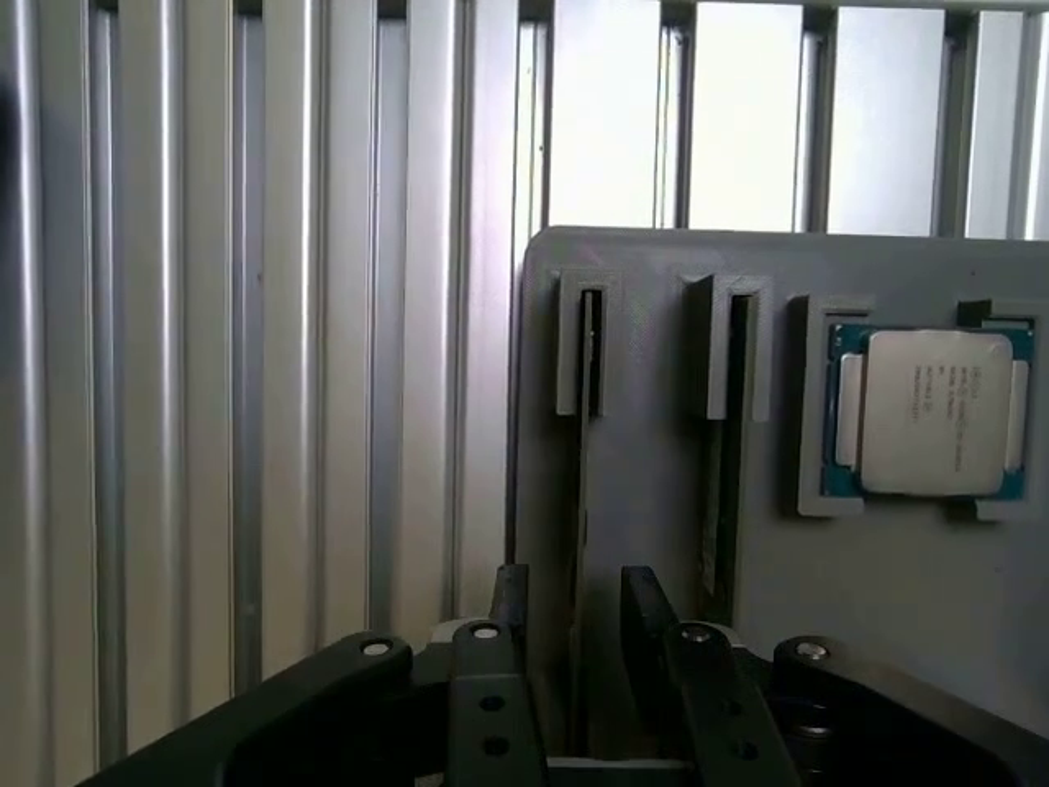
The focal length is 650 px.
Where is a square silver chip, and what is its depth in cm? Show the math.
Pixel: (938, 389)
Edge pixels: (930, 495), (941, 330)
Size in the image = √((941 − 930)² + (495 − 330)²) = 165 px
Physical size ≈ 4.2 cm
Depth = focal length × physical size ÷ size in the image = 650 × 4.2 ÷ 165 = 16.5 cm
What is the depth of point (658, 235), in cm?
17.5
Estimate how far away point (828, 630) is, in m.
0.180
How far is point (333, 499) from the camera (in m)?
0.186
